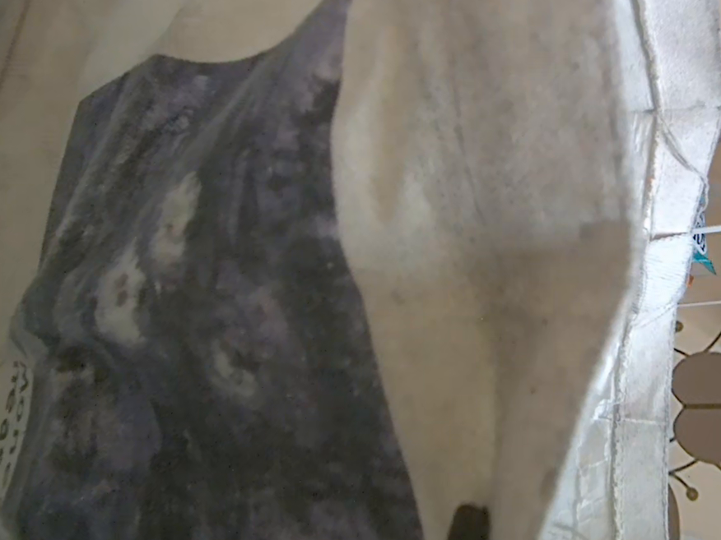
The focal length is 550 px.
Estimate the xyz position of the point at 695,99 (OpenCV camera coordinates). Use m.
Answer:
(0.122, -0.059, 0.177)

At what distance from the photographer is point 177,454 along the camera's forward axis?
186 mm

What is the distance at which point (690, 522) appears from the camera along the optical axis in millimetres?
737

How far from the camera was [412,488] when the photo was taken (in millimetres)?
131

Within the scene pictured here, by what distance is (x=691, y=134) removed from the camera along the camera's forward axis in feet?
0.624

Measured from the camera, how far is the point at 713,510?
717mm

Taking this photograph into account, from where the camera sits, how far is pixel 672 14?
144mm

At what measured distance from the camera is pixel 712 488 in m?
0.721

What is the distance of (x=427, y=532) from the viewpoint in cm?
12.6

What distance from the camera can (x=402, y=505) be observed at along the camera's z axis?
0.134 metres
